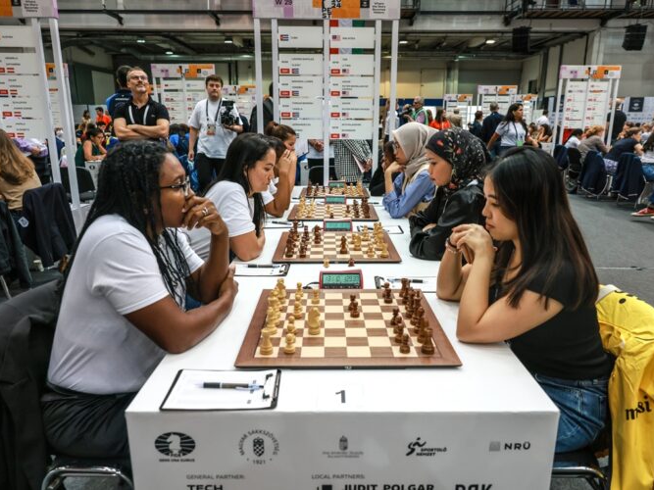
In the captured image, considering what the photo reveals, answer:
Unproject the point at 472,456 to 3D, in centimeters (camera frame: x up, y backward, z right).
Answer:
(-48, -110, 33)

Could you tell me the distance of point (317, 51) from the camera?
5.38 metres

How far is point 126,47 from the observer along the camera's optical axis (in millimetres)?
17926

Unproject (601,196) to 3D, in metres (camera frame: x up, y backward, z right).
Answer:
(0.86, -8.65, 4.86)

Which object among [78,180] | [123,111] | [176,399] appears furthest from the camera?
[78,180]

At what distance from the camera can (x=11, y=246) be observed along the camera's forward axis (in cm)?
361

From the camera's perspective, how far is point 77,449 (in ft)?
4.32

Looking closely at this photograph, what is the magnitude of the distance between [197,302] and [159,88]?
10.9 meters

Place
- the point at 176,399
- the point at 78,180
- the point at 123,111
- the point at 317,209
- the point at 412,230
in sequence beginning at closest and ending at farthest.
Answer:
the point at 176,399, the point at 412,230, the point at 317,209, the point at 123,111, the point at 78,180

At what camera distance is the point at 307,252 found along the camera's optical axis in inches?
92.4

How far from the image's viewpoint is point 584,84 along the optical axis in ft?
32.5

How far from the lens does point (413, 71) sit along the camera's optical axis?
19.2 metres

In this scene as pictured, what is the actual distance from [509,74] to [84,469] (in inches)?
829

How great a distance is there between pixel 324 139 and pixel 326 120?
8.4 inches

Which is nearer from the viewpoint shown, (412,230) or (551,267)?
(551,267)

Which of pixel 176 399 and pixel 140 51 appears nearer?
pixel 176 399

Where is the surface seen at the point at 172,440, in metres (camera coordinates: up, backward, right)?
(-0.43, -1.09, -0.34)

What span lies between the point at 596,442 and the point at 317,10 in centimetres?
482

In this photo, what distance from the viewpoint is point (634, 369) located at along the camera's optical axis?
1282mm

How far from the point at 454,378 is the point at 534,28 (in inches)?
520

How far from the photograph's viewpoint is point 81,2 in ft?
38.2

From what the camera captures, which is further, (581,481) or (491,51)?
(491,51)

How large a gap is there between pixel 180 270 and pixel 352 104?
417cm
